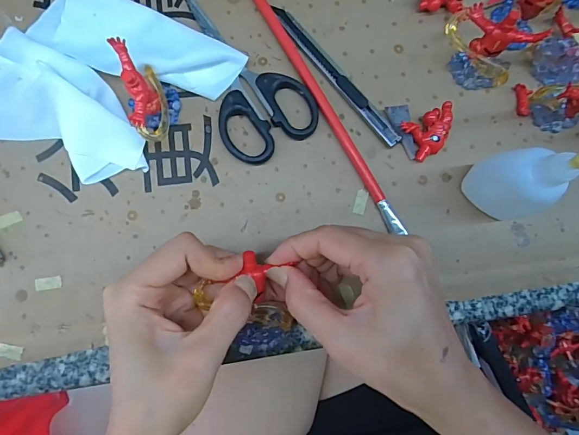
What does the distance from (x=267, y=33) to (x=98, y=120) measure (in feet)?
0.432

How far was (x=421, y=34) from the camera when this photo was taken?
291 mm

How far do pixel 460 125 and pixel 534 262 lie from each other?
10.9cm

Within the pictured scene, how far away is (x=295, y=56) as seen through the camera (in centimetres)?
27.9

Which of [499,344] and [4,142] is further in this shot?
[499,344]

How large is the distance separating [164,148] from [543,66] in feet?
0.915

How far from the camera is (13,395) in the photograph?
24.6 cm

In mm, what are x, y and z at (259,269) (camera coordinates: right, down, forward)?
(-17, 30, 228)

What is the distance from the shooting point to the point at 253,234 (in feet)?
0.856

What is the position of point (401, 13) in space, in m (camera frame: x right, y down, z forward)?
(0.084, -0.153, 0.292)

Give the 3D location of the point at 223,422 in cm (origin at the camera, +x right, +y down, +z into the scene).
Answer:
(-5.5, 17.2, 32.8)

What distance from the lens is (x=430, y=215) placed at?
0.270 metres

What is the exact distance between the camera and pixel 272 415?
0.337 meters

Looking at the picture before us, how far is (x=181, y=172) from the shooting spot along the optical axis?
0.264 m

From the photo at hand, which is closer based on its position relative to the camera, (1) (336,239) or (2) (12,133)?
(1) (336,239)

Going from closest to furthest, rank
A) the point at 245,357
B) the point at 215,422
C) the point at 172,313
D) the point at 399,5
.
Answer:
the point at 172,313, the point at 245,357, the point at 399,5, the point at 215,422

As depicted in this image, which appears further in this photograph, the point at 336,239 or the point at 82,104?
the point at 82,104

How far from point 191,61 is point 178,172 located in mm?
76

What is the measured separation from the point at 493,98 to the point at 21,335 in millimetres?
359

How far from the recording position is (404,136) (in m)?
0.271

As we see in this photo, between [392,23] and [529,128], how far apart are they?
0.127 m

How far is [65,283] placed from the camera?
0.250 meters

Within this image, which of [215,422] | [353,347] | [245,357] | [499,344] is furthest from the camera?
[499,344]
